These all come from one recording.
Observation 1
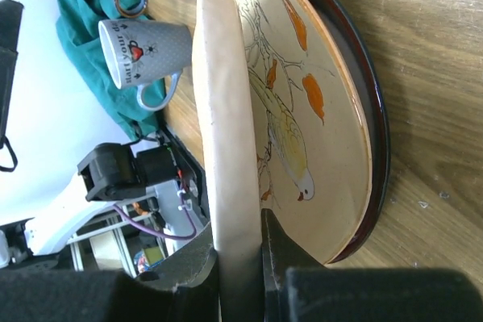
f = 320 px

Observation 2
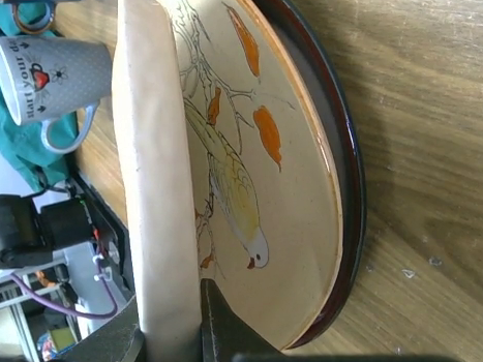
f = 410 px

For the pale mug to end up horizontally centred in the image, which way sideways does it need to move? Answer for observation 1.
right
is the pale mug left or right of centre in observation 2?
left
